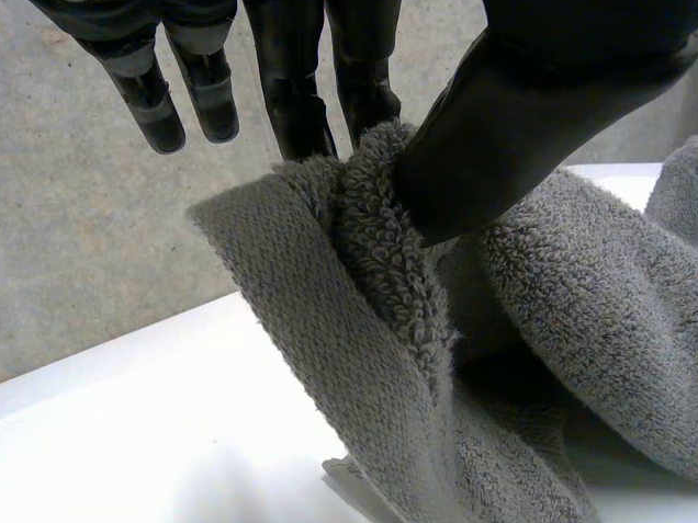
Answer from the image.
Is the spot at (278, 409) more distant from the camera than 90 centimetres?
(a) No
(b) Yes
(a) No
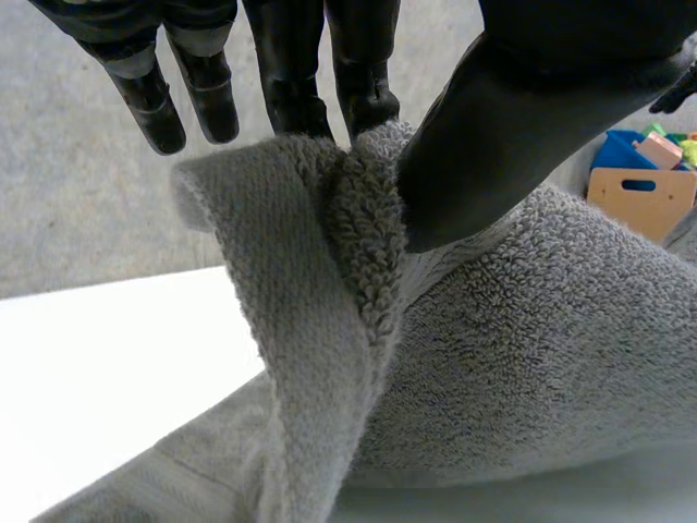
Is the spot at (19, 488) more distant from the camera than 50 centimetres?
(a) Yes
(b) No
(b) No
